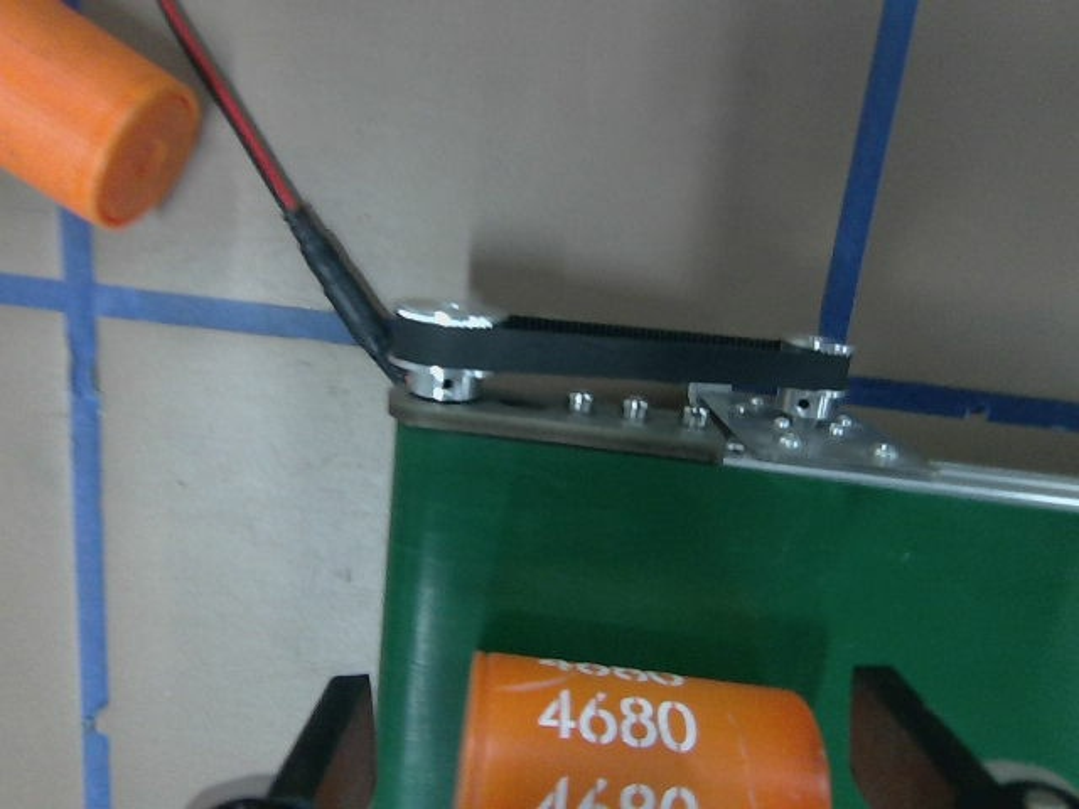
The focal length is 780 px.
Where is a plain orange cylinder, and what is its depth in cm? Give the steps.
Pixel: (98, 127)
Opposite edges: (29, 182), (119, 42)
Size in pixels = sqrt((119 - 29)**2 + (182 - 42)**2) = 166 px
True size ~ 4.3 cm
Depth = focal length * true size / size in pixels = 780 * 4.3 / 166 = 20.2 cm
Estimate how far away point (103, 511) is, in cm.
26.4
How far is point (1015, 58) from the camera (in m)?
0.230
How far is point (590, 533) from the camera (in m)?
0.191
